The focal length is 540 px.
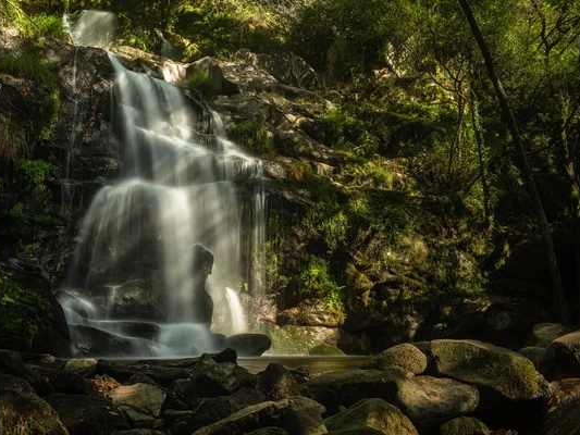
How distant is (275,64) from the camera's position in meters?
24.9

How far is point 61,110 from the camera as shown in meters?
14.5

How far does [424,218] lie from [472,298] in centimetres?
308

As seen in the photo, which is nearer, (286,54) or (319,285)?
(319,285)

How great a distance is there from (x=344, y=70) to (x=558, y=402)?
22.9 metres

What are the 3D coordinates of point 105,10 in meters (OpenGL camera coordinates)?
(-8.88, 9.94, -25.53)

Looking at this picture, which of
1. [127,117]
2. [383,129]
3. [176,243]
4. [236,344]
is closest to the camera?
[236,344]

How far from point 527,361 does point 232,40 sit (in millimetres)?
24247

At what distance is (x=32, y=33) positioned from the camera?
15197 millimetres

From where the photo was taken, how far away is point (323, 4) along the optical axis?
27.1 meters

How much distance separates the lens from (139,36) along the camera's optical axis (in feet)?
81.7

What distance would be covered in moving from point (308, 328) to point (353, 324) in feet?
4.57

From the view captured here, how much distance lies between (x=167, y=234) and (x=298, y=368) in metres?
6.09

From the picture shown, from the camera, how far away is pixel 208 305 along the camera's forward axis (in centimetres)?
1221

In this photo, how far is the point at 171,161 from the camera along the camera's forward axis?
15.6m

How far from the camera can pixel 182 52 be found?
25.7 m

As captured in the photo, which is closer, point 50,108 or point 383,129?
point 50,108

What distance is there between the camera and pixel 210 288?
1400cm

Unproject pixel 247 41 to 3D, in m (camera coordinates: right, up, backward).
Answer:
(-2.16, 8.94, -27.23)

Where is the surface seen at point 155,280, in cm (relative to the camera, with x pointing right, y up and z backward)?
(-303, -141, -1198)

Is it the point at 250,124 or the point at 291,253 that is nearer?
the point at 291,253

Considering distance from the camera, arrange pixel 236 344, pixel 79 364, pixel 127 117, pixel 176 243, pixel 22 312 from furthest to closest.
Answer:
pixel 127 117 > pixel 176 243 > pixel 236 344 > pixel 22 312 > pixel 79 364

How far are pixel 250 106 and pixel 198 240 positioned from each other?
7795 millimetres
